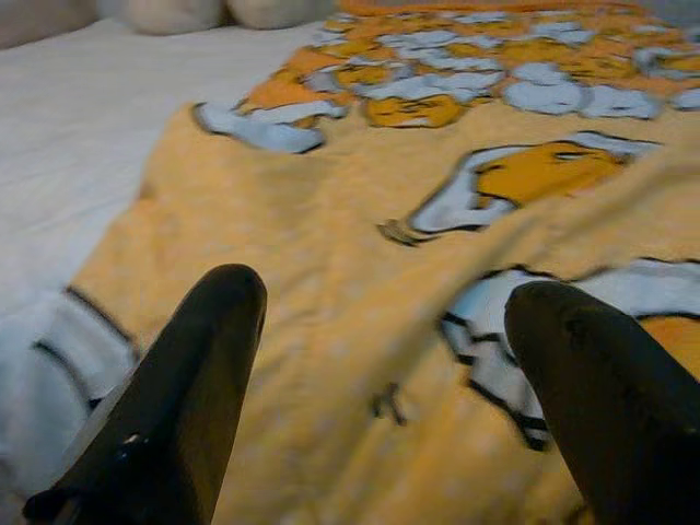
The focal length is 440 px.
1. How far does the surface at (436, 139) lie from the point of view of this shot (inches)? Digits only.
18.3
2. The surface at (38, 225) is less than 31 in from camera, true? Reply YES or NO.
YES.
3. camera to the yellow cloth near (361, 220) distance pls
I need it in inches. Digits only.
13.2
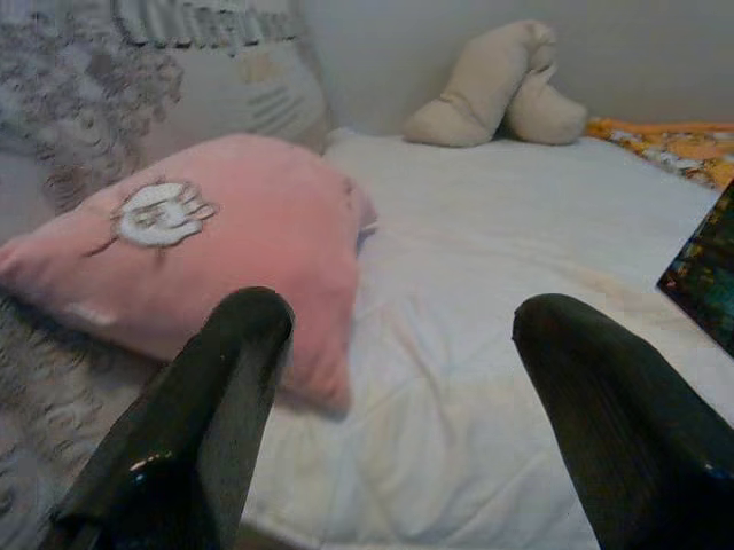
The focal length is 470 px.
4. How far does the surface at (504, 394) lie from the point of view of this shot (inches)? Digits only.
15.4
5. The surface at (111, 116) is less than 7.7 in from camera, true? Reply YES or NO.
NO.
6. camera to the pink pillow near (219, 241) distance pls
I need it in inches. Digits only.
14.6
